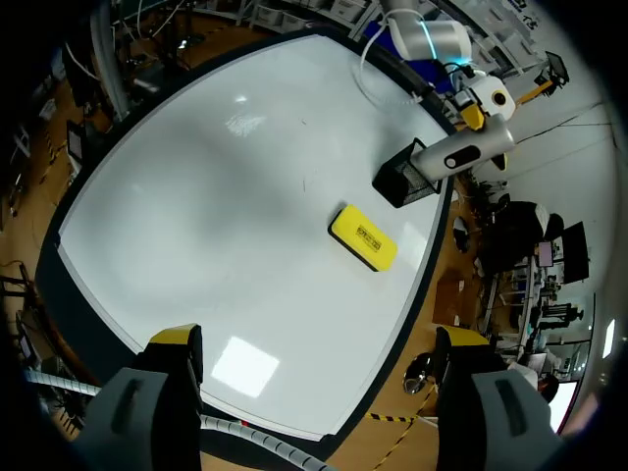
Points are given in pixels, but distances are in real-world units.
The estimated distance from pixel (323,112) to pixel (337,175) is 144 millimetres.
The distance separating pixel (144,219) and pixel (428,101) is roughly 874 millimetres.
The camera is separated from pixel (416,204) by 391 millimetres.
